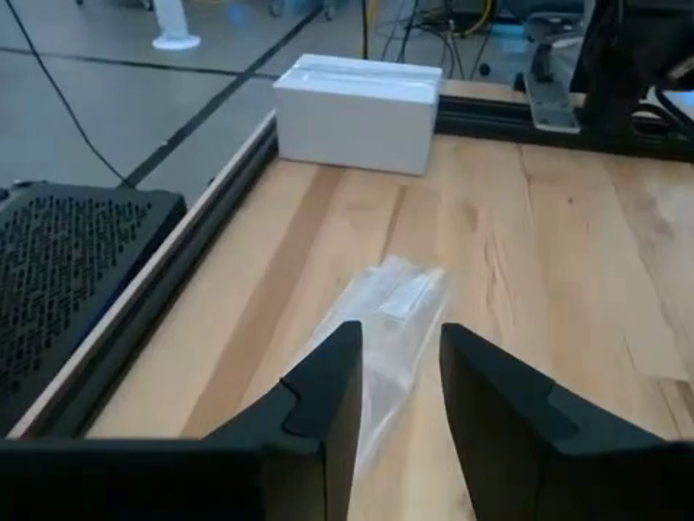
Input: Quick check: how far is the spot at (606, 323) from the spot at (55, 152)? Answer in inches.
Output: About 90.3 in, straight-line.
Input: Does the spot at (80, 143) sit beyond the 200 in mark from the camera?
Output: No.
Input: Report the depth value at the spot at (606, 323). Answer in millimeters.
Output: I'd estimate 336 mm.
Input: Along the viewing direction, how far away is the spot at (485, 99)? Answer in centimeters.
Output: The camera is 60.2 cm from the spot at (485, 99).
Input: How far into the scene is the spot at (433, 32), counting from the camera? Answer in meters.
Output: Maybe 3.307 m.
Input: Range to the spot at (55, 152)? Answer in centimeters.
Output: The camera is 204.7 cm from the spot at (55, 152).
